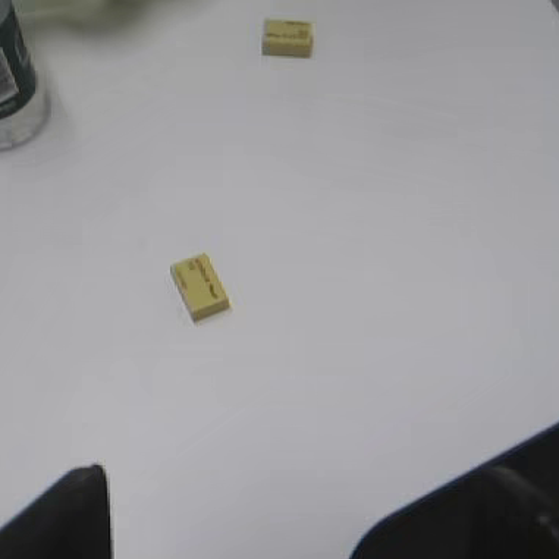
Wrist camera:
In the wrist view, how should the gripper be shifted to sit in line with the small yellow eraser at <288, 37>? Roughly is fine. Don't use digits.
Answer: Right one centimetre / up eight centimetres
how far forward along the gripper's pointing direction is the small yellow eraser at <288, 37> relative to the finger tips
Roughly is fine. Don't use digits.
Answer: Forty centimetres
